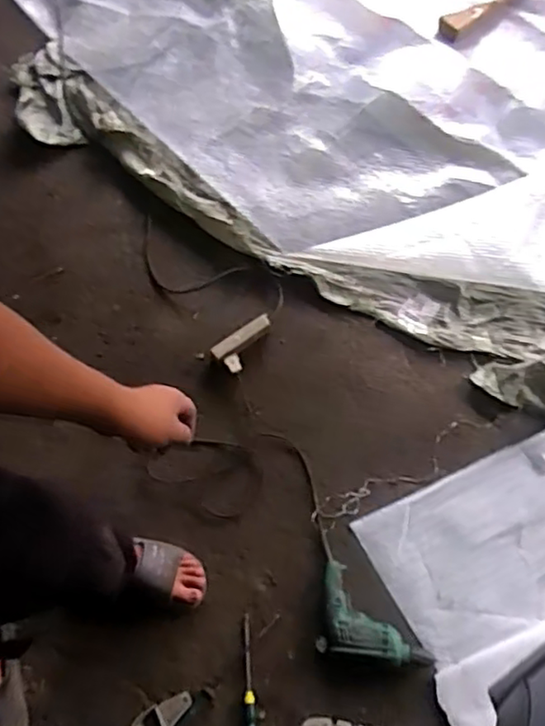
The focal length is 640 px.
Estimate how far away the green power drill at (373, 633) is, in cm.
129.6
